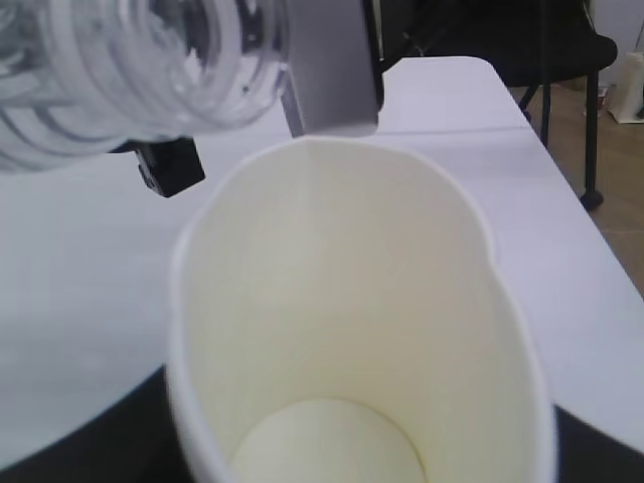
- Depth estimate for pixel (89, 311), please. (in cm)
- Close to 27.4 centimeters.
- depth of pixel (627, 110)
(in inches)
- The depth is 74.0 inches.
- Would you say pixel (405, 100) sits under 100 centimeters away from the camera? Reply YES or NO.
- YES
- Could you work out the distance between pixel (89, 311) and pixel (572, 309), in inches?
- It's about 10.2 inches.
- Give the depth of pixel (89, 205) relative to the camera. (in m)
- Looks like 0.356 meters.
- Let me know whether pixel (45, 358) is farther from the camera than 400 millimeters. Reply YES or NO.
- NO
